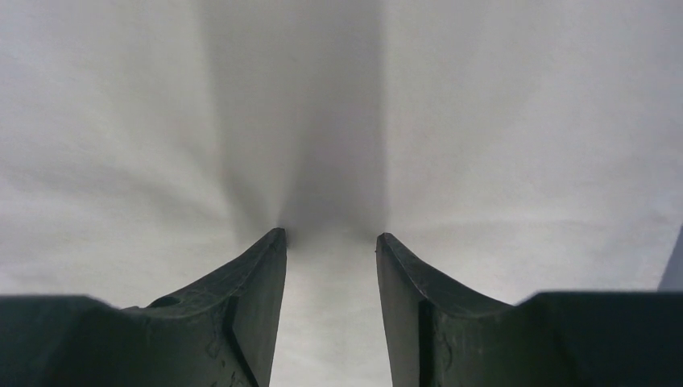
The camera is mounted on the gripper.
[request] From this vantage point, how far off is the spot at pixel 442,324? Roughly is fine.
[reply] 59 mm
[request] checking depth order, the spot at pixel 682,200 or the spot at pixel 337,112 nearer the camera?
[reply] the spot at pixel 337,112
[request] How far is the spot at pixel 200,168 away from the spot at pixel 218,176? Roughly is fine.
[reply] 7 mm
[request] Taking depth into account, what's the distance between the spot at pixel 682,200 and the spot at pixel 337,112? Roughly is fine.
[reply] 172 mm
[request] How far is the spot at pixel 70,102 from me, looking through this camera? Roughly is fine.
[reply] 114 mm
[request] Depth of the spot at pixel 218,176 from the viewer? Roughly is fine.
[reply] 132 mm
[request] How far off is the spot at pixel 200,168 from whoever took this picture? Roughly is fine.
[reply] 130 mm
